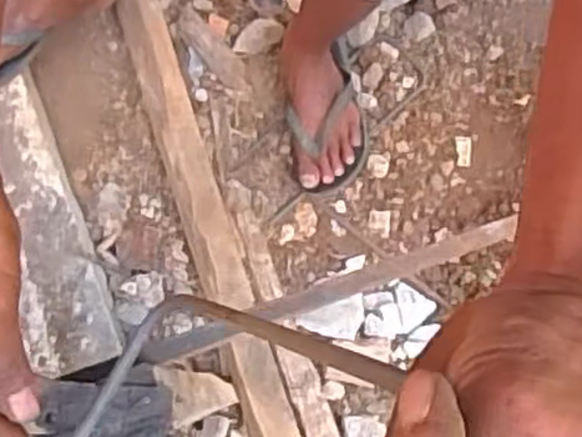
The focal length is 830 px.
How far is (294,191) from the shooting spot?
4.287 ft

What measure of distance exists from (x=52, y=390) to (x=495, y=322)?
0.32 meters

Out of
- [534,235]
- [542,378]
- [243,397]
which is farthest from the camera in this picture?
[243,397]

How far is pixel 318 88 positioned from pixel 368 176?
6.21 inches

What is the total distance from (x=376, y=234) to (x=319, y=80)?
0.25 m

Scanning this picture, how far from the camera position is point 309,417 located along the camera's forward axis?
1.20m

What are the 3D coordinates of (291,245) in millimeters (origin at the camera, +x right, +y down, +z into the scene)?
(0, 41, 1288)

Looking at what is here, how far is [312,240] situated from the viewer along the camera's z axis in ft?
4.23

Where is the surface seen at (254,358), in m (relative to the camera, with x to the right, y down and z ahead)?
(-0.053, 0.205, 1.216)

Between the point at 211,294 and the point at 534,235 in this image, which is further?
the point at 211,294

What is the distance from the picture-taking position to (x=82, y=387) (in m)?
0.49

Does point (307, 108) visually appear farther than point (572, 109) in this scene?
Yes

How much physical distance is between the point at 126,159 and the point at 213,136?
0.15 metres

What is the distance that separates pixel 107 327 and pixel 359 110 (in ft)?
1.66

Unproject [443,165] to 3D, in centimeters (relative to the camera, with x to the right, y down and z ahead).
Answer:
(23.7, -8.3, 128.7)

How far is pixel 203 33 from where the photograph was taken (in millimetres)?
1337

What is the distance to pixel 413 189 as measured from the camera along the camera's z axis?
1.29 metres

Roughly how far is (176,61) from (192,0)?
0.375 ft

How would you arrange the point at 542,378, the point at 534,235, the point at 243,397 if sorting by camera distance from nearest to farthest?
the point at 542,378, the point at 534,235, the point at 243,397

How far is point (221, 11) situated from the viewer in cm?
134.7

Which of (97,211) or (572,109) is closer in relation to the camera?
(572,109)

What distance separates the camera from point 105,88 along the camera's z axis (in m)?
1.35

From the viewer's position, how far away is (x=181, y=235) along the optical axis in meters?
1.30
